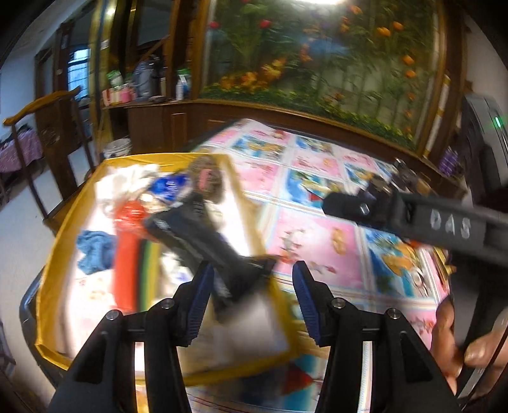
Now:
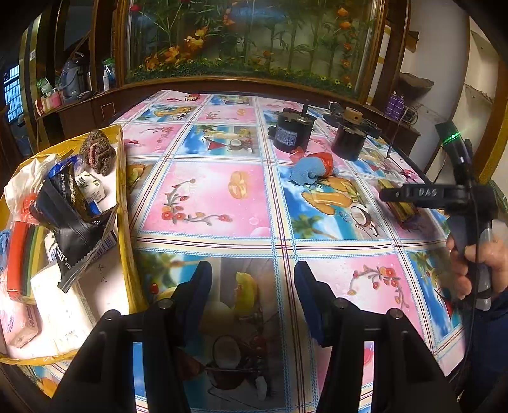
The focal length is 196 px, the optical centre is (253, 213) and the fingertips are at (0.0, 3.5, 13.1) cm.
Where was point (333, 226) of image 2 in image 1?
[400, 285]
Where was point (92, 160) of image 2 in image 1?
[202, 184]
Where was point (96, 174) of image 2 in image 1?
[210, 202]
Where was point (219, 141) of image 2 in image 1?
[316, 193]
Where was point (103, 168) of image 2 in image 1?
[214, 196]
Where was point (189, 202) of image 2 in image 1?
[302, 251]
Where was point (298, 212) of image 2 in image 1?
[380, 271]
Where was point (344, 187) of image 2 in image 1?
[409, 253]
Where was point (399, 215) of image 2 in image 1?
[443, 278]
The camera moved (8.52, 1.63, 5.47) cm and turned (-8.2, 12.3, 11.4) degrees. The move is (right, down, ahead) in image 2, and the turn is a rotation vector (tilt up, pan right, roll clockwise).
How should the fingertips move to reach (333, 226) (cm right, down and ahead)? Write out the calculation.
Match in image 1: (400, 285)
Lens distortion: too large to triangulate
Depth by eye ≈ 20.4 cm
Right of the camera ≈ 8.9 cm
Down from the camera ≈ 1.4 cm
From the fingertips = (right, down, depth) − fingertips = (8.9, 1.4, 20.4) − (0.0, 3.5, 13.1) = (8.9, -2.1, 7.3) cm
Between the fingers? no
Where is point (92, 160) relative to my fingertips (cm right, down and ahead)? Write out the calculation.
Match in image 1: (202, 184)
Lens distortion: too large to triangulate
Depth by eye ≈ 19.7 cm
Right of the camera ≈ -22.6 cm
Down from the camera ≈ -7.5 cm
From the fingertips = (right, down, depth) − fingertips = (-22.6, -7.5, 19.7) − (0.0, 3.5, 13.1) = (-22.6, -11.0, 6.6) cm
Between the fingers? no
